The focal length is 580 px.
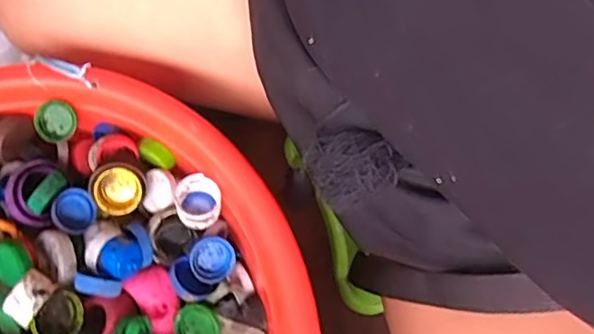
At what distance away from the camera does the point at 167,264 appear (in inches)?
16.23

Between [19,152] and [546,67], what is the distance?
0.358 metres

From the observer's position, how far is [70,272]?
0.377 meters

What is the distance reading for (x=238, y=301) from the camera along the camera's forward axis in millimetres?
422

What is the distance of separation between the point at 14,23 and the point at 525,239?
0.393 metres

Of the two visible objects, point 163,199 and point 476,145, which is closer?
point 476,145

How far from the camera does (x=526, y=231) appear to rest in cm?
25.7

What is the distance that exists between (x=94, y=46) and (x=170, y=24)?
66 mm

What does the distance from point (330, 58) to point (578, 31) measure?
104 millimetres

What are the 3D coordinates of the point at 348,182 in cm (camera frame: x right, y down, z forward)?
(2.7, 0.7, 33.3)

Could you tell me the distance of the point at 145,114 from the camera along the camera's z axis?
0.405m

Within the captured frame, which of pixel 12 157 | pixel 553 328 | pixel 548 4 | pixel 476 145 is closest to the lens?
pixel 548 4

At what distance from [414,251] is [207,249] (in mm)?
139

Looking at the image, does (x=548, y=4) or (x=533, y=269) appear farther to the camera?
(x=533, y=269)

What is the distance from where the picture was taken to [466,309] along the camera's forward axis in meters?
0.380

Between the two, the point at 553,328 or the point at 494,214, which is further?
the point at 553,328

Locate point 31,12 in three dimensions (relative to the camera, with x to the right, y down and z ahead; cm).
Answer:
(-20.7, -12.0, 42.3)

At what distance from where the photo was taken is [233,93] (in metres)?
0.482

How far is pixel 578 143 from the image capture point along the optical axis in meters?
0.221

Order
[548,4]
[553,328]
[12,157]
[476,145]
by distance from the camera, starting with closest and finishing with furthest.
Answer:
[548,4] < [476,145] < [553,328] < [12,157]

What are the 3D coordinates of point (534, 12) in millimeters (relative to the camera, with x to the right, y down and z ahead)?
(78, -53, 204)

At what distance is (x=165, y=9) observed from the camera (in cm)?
42.4

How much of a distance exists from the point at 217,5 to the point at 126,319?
23.2 centimetres
